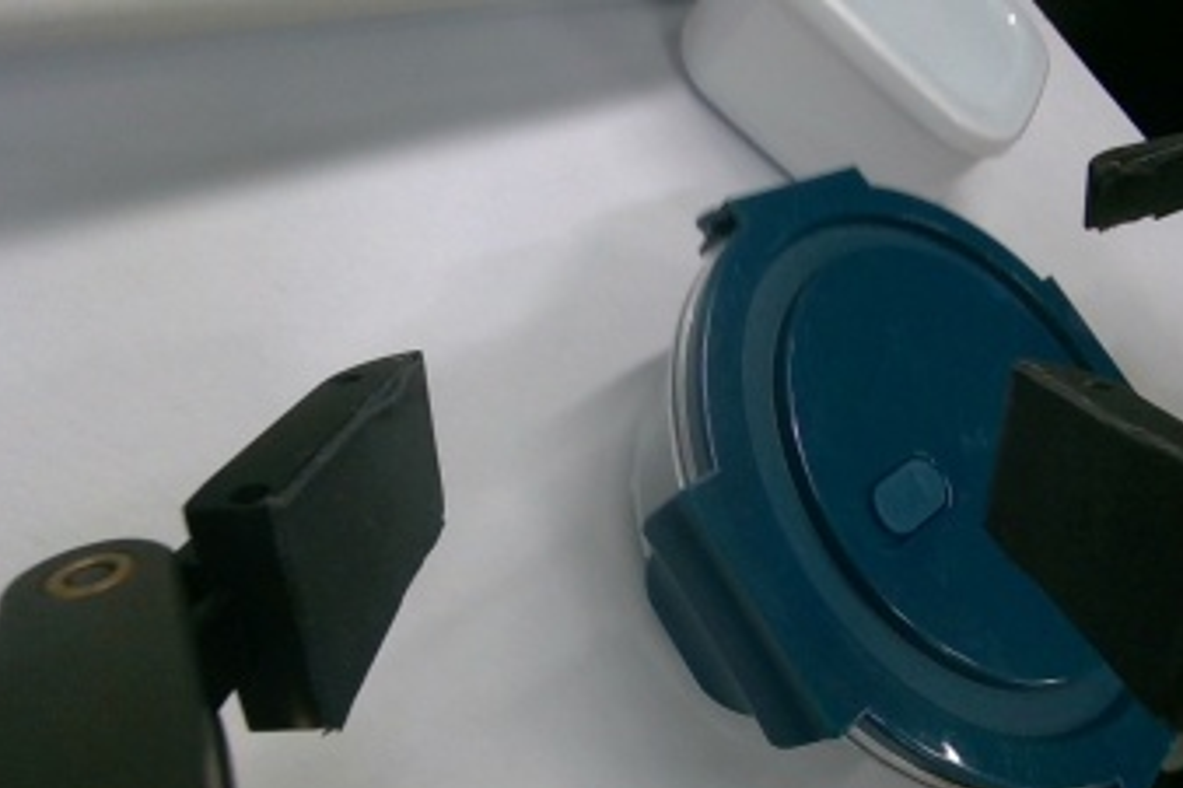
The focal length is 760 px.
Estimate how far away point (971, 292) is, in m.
0.198
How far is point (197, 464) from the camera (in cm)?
16.1
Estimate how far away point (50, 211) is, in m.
0.168
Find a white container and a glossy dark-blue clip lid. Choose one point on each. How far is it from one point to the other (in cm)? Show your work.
White container: pixel (848, 78), depth ≈ 25.1 cm
Glossy dark-blue clip lid: pixel (859, 621), depth ≈ 13.8 cm
Gap across the image ≈ 15.2 cm
Depth gap = 25.1 - 13.8 = 11.3 cm
Distance = √(gap across the image² + depth gap²) = √(15.2² + 11.3²) = 18.9 cm
